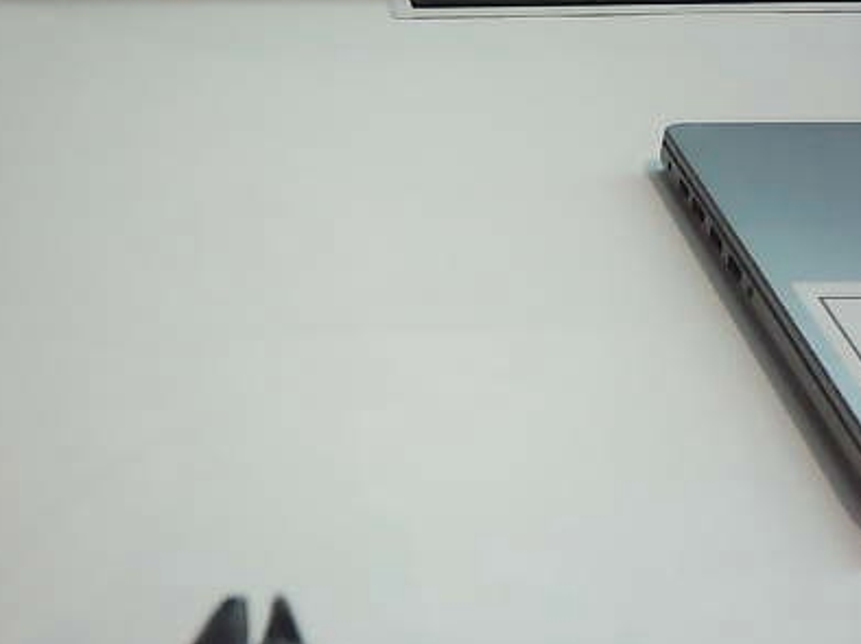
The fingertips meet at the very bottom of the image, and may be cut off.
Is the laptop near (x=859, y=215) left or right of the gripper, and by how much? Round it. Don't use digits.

right by twenty-one centimetres

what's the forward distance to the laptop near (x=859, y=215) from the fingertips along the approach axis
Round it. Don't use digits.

twenty-nine centimetres

